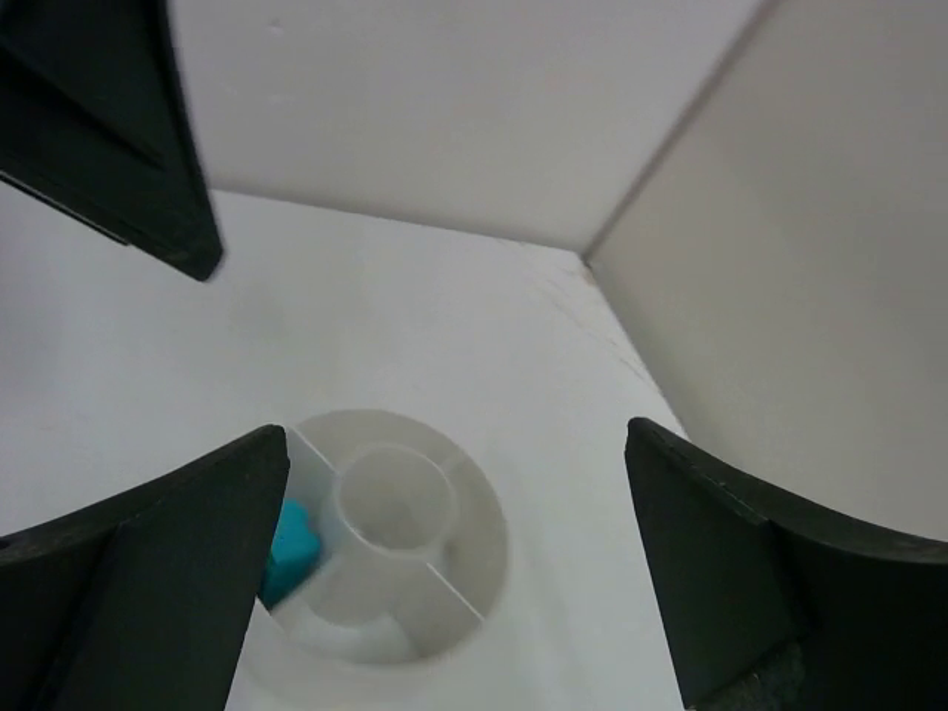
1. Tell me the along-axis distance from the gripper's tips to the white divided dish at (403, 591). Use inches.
0.9 in.
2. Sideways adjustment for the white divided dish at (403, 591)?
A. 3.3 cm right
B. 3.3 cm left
B.
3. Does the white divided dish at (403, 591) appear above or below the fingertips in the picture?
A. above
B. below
B.
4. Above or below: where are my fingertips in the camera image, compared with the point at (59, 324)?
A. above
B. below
B.
